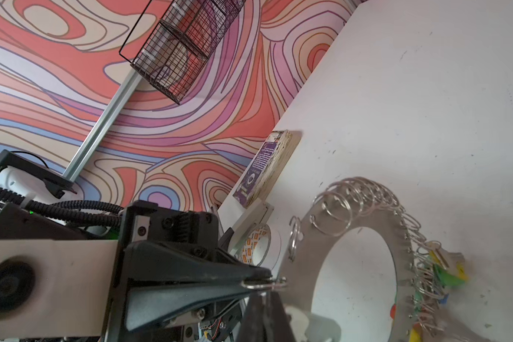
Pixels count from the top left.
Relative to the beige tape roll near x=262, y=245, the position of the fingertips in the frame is lower.
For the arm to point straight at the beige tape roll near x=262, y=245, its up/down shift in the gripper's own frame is 244 mm down.
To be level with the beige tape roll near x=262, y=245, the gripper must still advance 286 mm.
